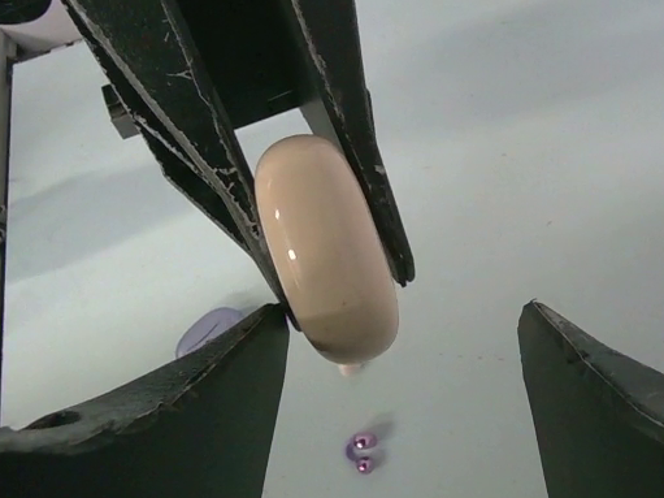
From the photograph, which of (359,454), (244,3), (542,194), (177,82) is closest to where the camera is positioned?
(177,82)

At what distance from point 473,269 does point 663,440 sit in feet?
1.29

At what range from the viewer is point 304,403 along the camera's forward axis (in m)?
0.44

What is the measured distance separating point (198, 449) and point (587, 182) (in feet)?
1.44

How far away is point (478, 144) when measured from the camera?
49.0 centimetres

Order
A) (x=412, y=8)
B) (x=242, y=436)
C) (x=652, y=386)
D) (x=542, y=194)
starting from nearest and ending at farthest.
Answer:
1. (x=652, y=386)
2. (x=242, y=436)
3. (x=542, y=194)
4. (x=412, y=8)

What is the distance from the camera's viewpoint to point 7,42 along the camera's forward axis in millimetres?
728

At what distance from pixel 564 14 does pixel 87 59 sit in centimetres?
51.9

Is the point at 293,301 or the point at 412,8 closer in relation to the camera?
the point at 293,301

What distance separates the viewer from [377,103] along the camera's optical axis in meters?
0.54

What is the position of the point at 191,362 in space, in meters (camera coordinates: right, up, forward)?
(-0.025, -0.020, 0.104)

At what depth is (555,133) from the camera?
0.47m

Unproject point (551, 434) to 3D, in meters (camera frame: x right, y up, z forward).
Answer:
(0.047, -0.040, 0.113)

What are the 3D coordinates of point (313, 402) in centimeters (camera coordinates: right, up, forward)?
(-1.3, -12.0, 44.2)

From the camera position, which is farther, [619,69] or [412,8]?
[412,8]

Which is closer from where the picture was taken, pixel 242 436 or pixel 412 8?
pixel 242 436

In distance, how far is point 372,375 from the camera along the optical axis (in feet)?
1.44

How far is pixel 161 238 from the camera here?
21.31 inches

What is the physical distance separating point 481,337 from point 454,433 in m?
0.07

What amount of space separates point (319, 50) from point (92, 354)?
44.9cm

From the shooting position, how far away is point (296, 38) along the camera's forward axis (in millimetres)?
141

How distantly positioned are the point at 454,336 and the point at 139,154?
14.37 inches

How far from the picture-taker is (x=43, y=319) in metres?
0.54
